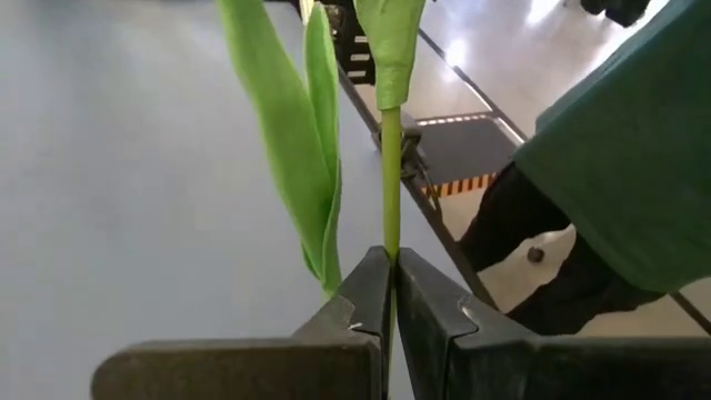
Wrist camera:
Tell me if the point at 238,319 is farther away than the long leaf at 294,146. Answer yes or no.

Yes

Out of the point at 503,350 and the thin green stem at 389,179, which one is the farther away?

The thin green stem at 389,179

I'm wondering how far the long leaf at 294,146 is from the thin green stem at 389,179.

Roughly 0.027 m

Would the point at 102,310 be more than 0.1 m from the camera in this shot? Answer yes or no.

Yes

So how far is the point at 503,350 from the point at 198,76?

Roughly 0.518 m

